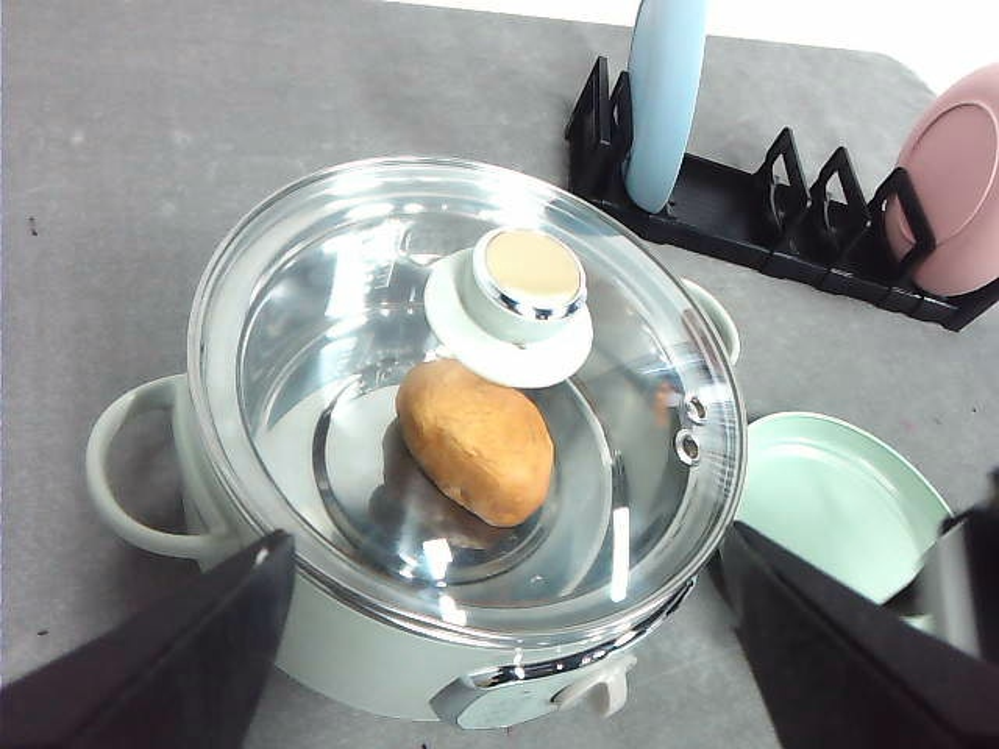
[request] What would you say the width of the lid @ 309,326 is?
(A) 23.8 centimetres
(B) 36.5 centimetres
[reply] (A)
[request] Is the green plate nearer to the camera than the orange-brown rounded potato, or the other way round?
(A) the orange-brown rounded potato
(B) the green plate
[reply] (A)
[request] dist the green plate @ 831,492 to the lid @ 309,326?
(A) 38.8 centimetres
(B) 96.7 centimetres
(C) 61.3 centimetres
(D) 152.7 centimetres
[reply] (A)
